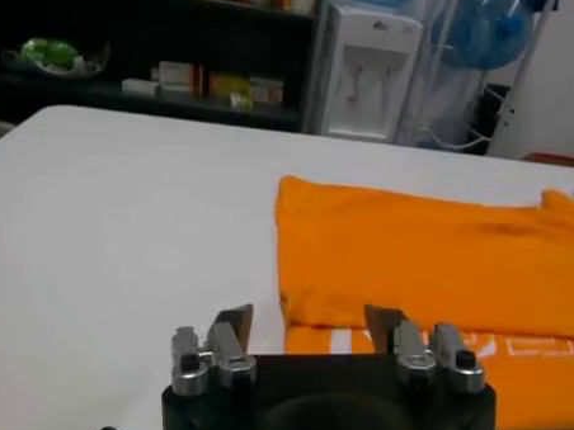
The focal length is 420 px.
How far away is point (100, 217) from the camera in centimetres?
38.2

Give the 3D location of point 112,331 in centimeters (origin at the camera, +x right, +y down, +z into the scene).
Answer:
(-11.6, 7.7, 27.7)

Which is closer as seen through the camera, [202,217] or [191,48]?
[202,217]

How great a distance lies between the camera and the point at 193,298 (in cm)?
31.2

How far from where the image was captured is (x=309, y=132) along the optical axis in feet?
5.74

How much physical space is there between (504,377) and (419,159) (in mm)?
373

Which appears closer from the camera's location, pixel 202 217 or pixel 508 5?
pixel 202 217

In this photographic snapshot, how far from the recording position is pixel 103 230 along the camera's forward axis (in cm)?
36.6

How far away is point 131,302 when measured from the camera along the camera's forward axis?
30.0cm

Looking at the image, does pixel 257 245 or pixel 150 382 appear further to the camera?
pixel 257 245

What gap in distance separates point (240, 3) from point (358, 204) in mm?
1319

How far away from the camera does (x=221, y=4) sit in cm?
148.9

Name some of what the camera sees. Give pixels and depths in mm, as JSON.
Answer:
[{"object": "shirt", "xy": [483, 272], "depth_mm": 384}]

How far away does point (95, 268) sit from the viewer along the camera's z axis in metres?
0.33

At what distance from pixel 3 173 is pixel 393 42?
4.370 ft

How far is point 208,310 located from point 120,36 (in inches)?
70.16

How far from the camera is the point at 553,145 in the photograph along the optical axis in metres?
2.05

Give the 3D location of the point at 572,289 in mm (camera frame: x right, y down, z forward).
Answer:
(261, 69, 377)
